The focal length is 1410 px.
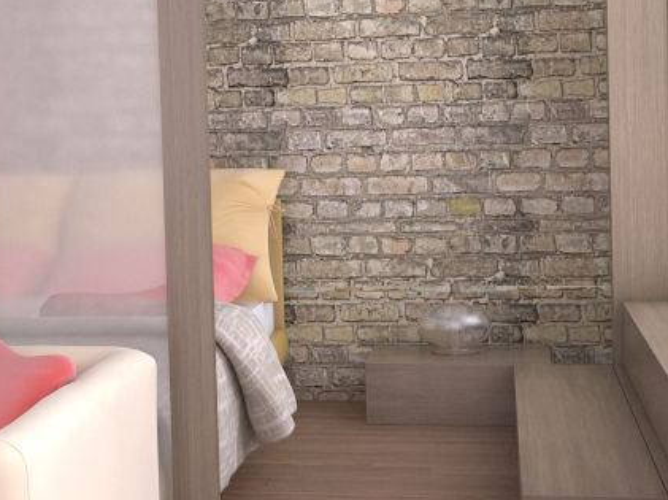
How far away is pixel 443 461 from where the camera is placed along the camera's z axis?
16.4ft

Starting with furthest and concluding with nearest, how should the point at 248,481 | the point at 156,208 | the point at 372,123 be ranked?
the point at 372,123 > the point at 248,481 > the point at 156,208

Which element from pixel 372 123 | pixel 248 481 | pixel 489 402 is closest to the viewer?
pixel 248 481

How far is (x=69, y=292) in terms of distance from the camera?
3159 millimetres

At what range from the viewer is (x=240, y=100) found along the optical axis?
19.4 ft

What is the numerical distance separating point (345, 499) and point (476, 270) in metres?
1.63

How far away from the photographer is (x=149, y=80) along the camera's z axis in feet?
10.1

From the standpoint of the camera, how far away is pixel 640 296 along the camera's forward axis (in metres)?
5.39

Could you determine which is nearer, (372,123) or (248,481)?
(248,481)

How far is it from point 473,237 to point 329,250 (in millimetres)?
600

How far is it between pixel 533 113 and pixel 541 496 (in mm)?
2432

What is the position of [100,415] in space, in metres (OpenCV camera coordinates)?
(-0.42, 0.30, 2.53)

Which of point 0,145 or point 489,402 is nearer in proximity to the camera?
point 0,145

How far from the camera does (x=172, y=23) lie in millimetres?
3054

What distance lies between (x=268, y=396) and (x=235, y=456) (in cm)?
22

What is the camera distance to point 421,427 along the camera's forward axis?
5492 mm

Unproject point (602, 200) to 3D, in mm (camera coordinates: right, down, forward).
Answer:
(1078, -203, 5799)

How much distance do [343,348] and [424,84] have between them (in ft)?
3.79

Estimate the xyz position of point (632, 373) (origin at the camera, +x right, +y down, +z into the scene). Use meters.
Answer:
(1.03, 0.43, 5.05)

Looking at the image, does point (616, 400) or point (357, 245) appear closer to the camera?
point (616, 400)

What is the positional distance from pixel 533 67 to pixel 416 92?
483 millimetres

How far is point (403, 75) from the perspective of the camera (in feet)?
19.1

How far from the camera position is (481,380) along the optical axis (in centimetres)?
549
